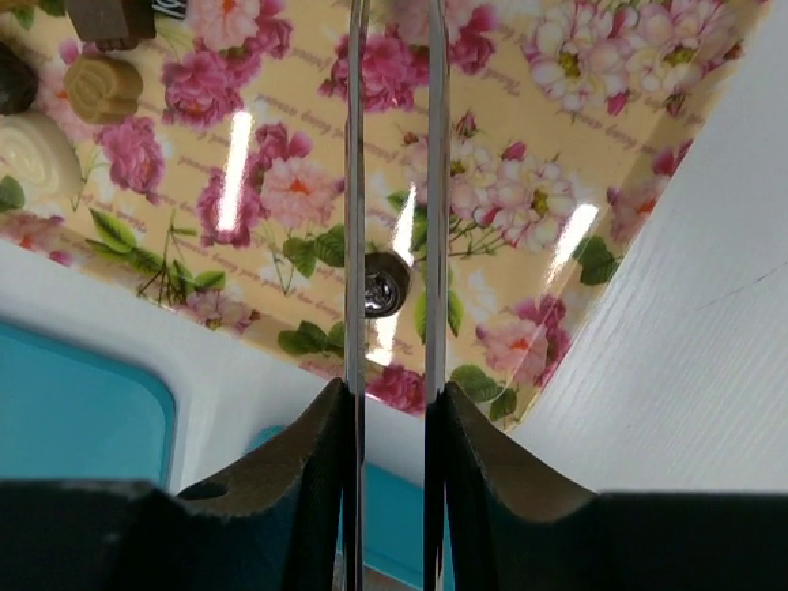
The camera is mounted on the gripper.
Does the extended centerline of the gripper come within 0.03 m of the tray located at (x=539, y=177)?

No

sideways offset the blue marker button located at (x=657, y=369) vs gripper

I can't answer that: there isn't a blue marker button in the photo.

